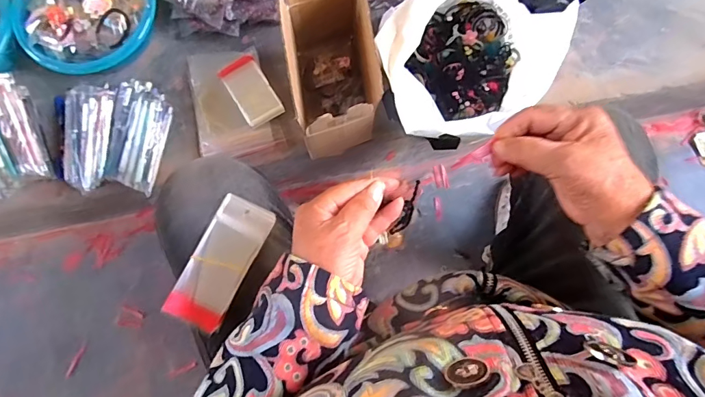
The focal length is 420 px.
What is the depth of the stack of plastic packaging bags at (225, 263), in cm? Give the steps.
Endpoints: (252, 202), (188, 323)
Physical size ≈ 13.0 cm
Size in the image = √((252 - 188)² + (323 - 202)²) = 137 px
Depth = focal length · physical size / size in the image = 420 · 13.0 / 137 = 39.9 cm
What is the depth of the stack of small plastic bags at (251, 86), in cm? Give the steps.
Endpoints: (233, 61), (269, 121)
Physical size ≈ 11.9 cm
Size in the image = √((269 - 233)² + (121 - 61)²) = 70 px
Depth = focal length · physical size / size in the image = 420 · 11.9 / 70 = 71.4 cm
